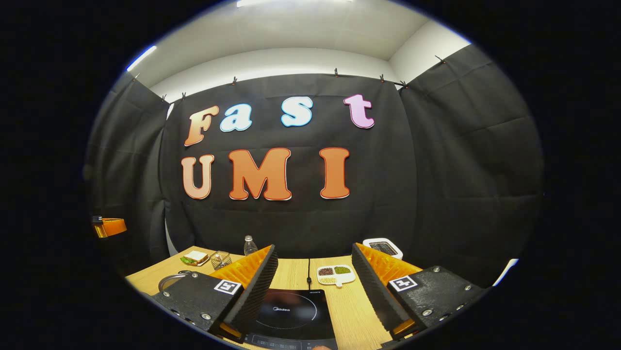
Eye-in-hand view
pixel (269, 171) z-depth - 84.6 centimetres
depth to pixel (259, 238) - 82.6 centimetres
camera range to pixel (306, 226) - 83.8 centimetres
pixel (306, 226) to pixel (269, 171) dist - 40.7 centimetres
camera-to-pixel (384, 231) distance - 84.2 centimetres
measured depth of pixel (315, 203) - 84.8 centimetres
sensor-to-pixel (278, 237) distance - 82.9 centimetres
